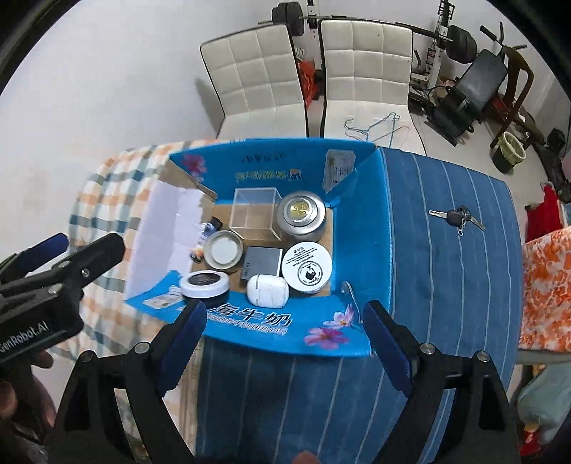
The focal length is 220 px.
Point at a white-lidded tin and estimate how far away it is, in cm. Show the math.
Location: (306, 265)
Edges: (295, 289), (318, 243)
Span in pixels = √((318 - 295)² + (289 - 243)²) = 51 px
Physical span ≈ 6.7 cm
Depth = focal length × physical span / span in pixels = 220 × 6.7 / 51 = 28.9 cm
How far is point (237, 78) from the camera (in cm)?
76.7
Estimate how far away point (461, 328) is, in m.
0.244
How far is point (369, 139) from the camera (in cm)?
73.0
